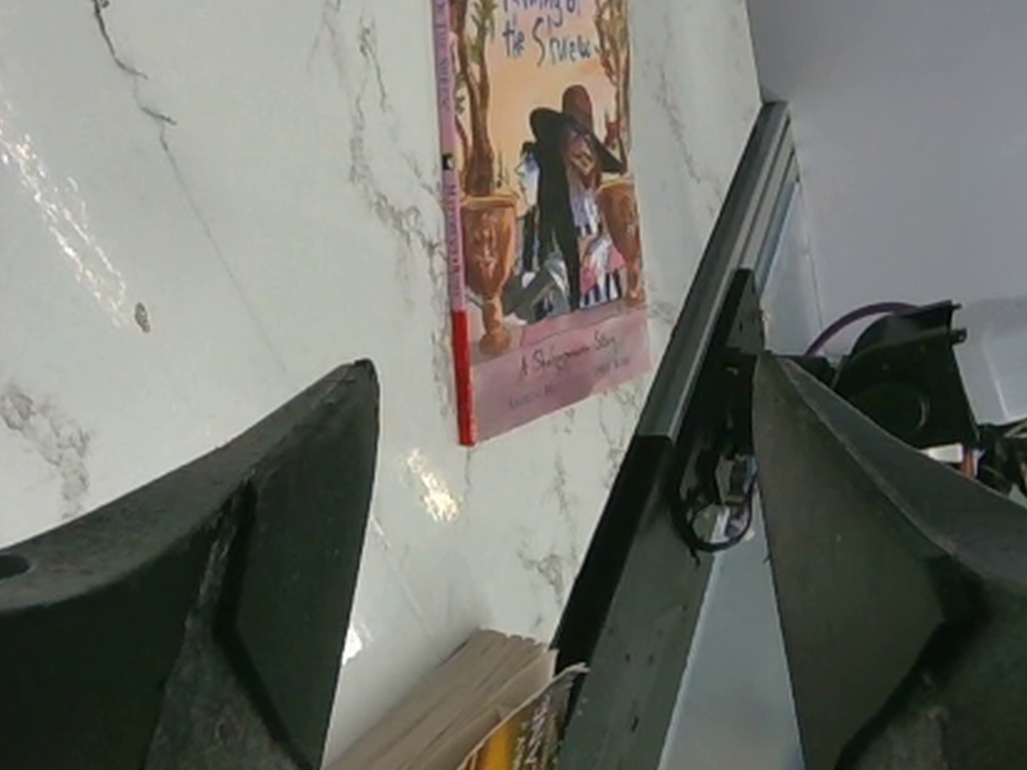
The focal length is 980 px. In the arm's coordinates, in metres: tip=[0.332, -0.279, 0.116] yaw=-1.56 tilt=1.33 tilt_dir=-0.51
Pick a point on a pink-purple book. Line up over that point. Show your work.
Pink-purple book: pixel (535, 131)
Spot straight below the gripper: (85, 381)
Offset right in the picture ~ 0.181 m
Offset up in the picture ~ 0.092 m
Picture right, in the arm's axes = (cos(yaw), sin(yaw)) = (cos(-1.56), sin(-1.56)) = (0.011, -1.000)
Picture up, in the arm's axes = (-sin(yaw), cos(yaw)) = (1.000, 0.011)
Move = offset right * picture right + offset up * picture up = 0.181 * (0.011, -1.000) + 0.092 * (1.000, 0.011) = (0.094, -0.180) m
New position = tip + move = (0.332, -0.279) + (0.094, -0.180) = (0.426, -0.459) m
Length of the move = sqrt(0.094**2 + (-0.180)**2) = 0.203 m
Lined up before the move (within 0.02 m)? 0.203 >= 0.02, so no
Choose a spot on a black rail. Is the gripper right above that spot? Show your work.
Black rail: pixel (698, 406)
Spot straight below the gripper: (85, 381)
Offset right in the picture ~ 0.399 m
Offset up in the picture ~ -0.016 m
Picture right, in the arm's axes = (cos(yaw), sin(yaw)) = (cos(-1.56), sin(-1.56)) = (0.011, -1.000)
Picture up, in the arm's axes = (-sin(yaw), cos(yaw)) = (1.000, 0.011)
Move = offset right * picture right + offset up * picture up = 0.399 * (0.011, -1.000) + (-0.016) * (1.000, 0.011) = (-0.012, -0.399) m
New position = tip + move = (0.332, -0.279) + (-0.012, -0.399) = (0.320, -0.678) m
Length of the move = sqrt((-0.012)**2 + (-0.399)**2) = 0.399 m
Lined up (within 0.02 m)? 0.399 >= 0.02, so no
